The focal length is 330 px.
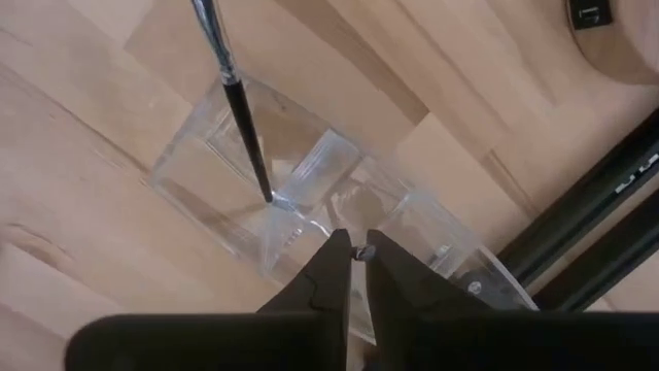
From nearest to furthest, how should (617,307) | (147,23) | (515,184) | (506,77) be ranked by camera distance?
(147,23) → (506,77) → (515,184) → (617,307)

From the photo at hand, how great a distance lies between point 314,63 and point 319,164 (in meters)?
0.06

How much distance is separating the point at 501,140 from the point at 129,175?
9.17 inches

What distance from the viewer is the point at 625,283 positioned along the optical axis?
9.95 inches

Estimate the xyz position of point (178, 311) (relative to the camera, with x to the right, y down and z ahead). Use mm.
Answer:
(-102, 85, 229)

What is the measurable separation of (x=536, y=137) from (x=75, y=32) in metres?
0.28

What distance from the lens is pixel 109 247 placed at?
0.21 metres

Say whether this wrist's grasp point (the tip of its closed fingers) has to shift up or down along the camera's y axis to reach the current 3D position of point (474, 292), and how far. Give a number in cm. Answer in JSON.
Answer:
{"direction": "down", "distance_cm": 5.2}

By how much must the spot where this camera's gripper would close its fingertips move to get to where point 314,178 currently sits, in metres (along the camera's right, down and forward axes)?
(-0.018, -0.024, 0.101)

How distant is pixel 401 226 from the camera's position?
0.23 meters

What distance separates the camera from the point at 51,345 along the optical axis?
0.741 feet

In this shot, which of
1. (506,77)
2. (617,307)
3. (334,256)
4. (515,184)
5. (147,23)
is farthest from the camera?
(617,307)

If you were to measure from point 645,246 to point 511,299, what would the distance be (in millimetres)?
101

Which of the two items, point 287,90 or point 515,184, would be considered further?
point 515,184

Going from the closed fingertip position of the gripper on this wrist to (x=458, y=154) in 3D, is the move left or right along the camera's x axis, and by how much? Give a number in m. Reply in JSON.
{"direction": "right", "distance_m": 0.075}

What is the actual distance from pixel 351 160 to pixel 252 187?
6.4 cm

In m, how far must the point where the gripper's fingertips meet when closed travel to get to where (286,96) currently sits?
0.12

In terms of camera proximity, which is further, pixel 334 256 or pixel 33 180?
pixel 33 180

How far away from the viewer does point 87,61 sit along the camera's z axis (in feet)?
0.58

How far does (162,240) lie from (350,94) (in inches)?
5.85

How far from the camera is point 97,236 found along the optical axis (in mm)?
206

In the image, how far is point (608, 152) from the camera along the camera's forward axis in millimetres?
229

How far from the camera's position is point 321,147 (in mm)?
205

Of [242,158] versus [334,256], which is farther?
[242,158]

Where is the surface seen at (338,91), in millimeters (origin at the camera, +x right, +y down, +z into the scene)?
(7, -56, 196)

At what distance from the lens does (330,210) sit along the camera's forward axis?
0.22 meters

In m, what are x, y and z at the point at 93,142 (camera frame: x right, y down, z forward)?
(-0.133, -0.025, 0.189)
